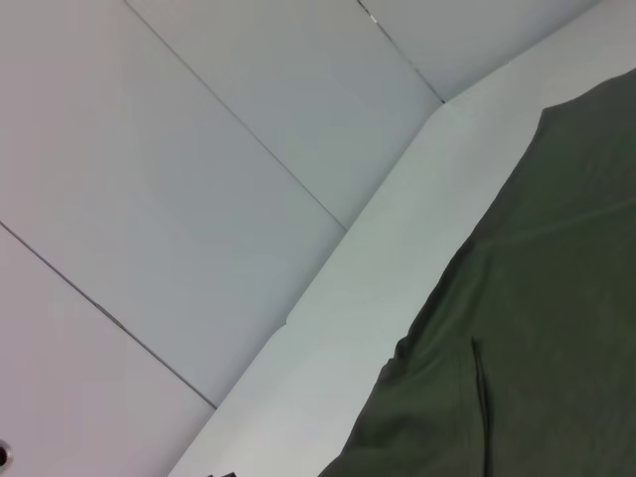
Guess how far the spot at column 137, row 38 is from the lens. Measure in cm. It's roughly 95 cm from the lens.
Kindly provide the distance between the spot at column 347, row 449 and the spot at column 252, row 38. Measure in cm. My estimate is 79 cm.
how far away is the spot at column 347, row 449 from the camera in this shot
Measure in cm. Approximately 49 cm.
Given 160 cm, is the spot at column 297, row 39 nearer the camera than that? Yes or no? Yes
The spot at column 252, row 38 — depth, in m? It's 1.06 m away.
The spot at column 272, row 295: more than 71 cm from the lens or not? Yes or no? Yes
